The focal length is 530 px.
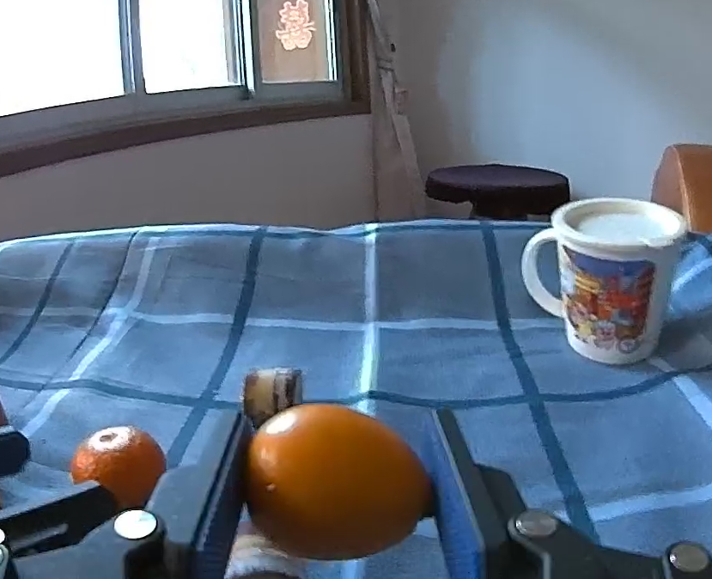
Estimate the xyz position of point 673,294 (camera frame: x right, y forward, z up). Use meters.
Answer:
(0.259, 0.373, -0.004)

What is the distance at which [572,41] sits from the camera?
2.089 metres

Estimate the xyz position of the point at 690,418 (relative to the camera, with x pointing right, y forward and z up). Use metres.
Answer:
(0.198, 0.258, -0.075)

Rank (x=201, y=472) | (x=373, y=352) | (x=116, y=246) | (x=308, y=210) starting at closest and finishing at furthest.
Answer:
(x=201, y=472) < (x=373, y=352) < (x=116, y=246) < (x=308, y=210)

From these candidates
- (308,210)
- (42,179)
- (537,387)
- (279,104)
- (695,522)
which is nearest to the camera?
(695,522)

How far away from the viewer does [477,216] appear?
212.2 cm

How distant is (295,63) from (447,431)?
2.329 meters

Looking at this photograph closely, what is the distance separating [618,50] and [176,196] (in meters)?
1.964

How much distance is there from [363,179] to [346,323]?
7.042ft

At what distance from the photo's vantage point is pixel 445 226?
0.460 m

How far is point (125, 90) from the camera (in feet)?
4.796

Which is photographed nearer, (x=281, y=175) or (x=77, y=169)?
(x=77, y=169)

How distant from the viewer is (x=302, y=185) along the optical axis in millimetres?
2135

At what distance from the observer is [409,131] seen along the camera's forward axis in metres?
2.502

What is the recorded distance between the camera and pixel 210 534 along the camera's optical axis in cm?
7.8

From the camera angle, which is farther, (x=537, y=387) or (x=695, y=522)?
(x=537, y=387)

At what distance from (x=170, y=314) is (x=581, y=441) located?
1.069ft

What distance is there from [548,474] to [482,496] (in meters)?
0.181

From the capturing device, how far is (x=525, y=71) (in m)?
2.267

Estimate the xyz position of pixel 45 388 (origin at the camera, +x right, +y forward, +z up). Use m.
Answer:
(-0.221, 0.326, -0.071)

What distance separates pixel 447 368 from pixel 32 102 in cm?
141.2

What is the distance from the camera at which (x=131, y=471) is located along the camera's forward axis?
0.215m

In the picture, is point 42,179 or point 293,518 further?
point 42,179
